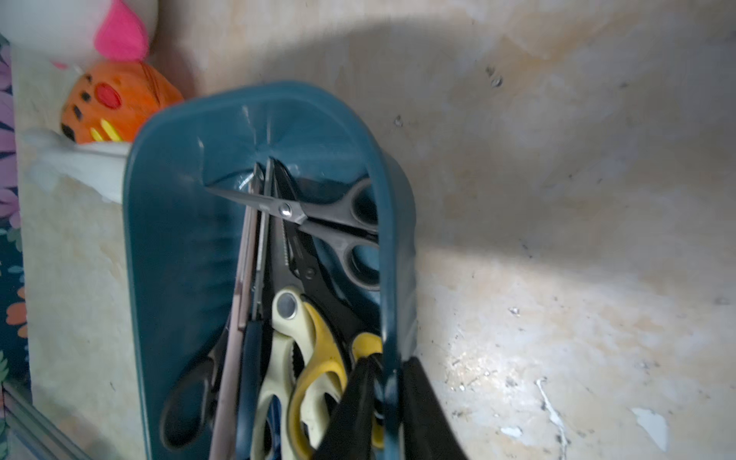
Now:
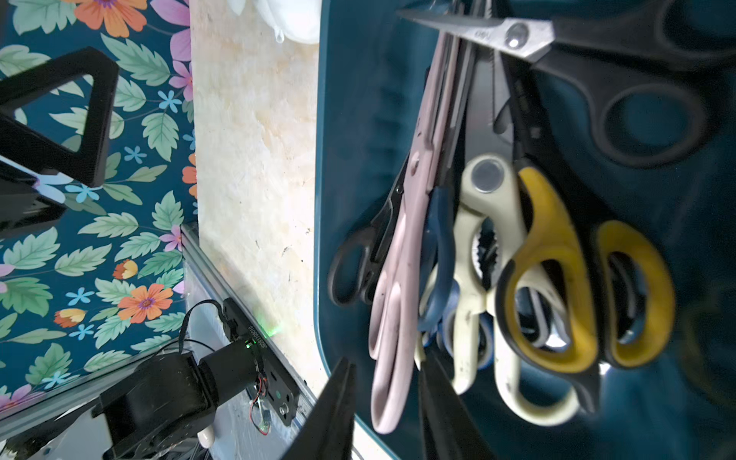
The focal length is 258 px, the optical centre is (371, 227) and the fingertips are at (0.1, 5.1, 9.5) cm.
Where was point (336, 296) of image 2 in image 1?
[169, 440]
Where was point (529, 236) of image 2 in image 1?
[310, 355]
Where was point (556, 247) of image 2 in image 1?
[327, 363]
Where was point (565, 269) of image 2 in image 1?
[339, 376]
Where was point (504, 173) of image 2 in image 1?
[297, 303]
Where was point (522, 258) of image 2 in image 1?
[303, 377]
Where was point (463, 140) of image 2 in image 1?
[269, 278]
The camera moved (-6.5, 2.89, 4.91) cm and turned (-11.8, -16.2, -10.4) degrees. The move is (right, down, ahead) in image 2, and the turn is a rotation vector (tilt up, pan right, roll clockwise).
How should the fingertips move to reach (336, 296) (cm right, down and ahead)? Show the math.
In image 1: (169, 440)
Lens distortion: small
Without the rotation = (169, 440) rotated by (11.8, 16.2, 10.4) degrees = (261, 316)
Disparity in x = 261 − 336 = -75 px
Pixels from centre = 261 − 371 = -110 px
Depth = (focal length × move right − pixels from centre × move ahead) ÷ disparity = (258 × (-6.5) − (-110) × 4.91) ÷ (-75) = (-1677 − (-540.1)) ÷ (-75) = -1136.9 ÷ (-75) = 15.2 cm
Right of the camera ≈ -2.1 cm
Down from the camera ≈ 3.8 cm
From the fingertips = (right, down, depth) − fingertips = (-2.1, 3.8, 15.2) − (0.1, 5.1, 9.5) = (-2.2, -1.3, 5.7) cm
Between the fingers? no
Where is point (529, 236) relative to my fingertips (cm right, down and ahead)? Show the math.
In image 1: (310, 355)
Lens distortion: small
Without the rotation = (310, 355) rotated by (11.8, 16.2, 10.4) degrees = (370, 286)
Disparity in x = 370 − 529 = -159 px
Pixels from centre = 370 − 371 = -1 px
Depth = (focal length × move right − pixels from centre × move ahead) ÷ disparity = (258 × (-6.5) − (-1) × 4.91) ÷ (-159) = (-1677 − (-4.91)) ÷ (-159) = -1672.09 ÷ (-159) = 10.5 cm
Right of the camera = (x − centre x) × depth ÷ focal length = (529 − 371) × 10.5 ÷ 258 = 6.4 cm
Down from the camera = (y − centre y) × depth ÷ focal length = (236 − 227) × 10.5 ÷ 258 = 0.4 cm
From the fingertips = (right, down, depth) − fingertips = (6.4, 0.4, 10.5) − (0.1, 5.1, 9.5) = (6.3, -4.7, 1.0) cm
Between the fingers? no
